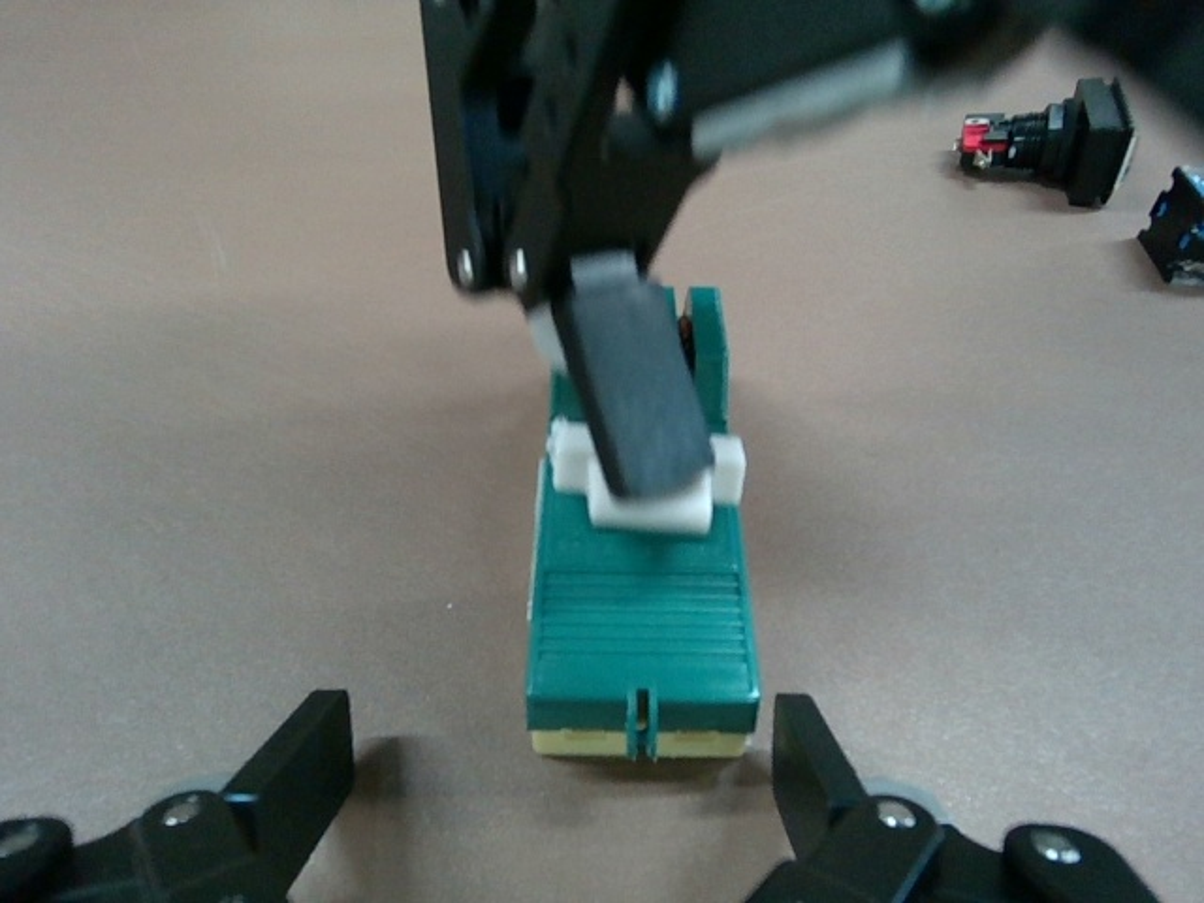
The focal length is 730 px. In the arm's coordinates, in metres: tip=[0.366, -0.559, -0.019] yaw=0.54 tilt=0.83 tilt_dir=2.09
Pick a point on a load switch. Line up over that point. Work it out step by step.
Load switch: pixel (642, 612)
Spot straight below the gripper: (562, 735)
Error right in the image ≈ 0.016 m
Error up in the image ≈ 0.008 m
Image right, in the arm's axes = (cos(yaw), sin(yaw)) = (cos(0.54), sin(0.54)) = (0.858, 0.514)
Image up, in the arm's axes = (-sin(yaw), cos(yaw)) = (-0.514, 0.858)
Move = error right · image right + error up · image up = 0.016 · (0.858, 0.514) + 0.008 · (-0.514, 0.858) = (0.010, 0.015) m
Target = tip + move = (0.366, -0.559) + (0.010, 0.015) = (0.376, -0.544) m
Distance to move = √(0.010² + 0.015²) = 0.018 m
Lined up to begin with (within 0.02 m)? 0.018 < 0.02, so yes
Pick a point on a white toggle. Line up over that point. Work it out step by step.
White toggle: pixel (651, 512)
Spot straight below the gripper: (562, 735)
Error right in the image ≈ 0.019 m
Error up in the image ≈ 0.025 m
Image right, in the arm's axes = (cos(yaw), sin(yaw)) = (cos(0.54), sin(0.54)) = (0.858, 0.514)
Image up, in the arm's axes = (-sin(yaw), cos(yaw)) = (-0.514, 0.858)
Move = error right · image right + error up · image up = 0.019 · (0.858, 0.514) + 0.025 · (-0.514, 0.858) = (0.003, 0.031) m
Target = tip + move = (0.366, -0.559) + (0.003, 0.031) = (0.369, -0.528) m
Distance to move = √(0.003² + 0.031²) = 0.031 m
Lined up to begin with (within 0.02 m)? 0.031 ≥ 0.02, so no
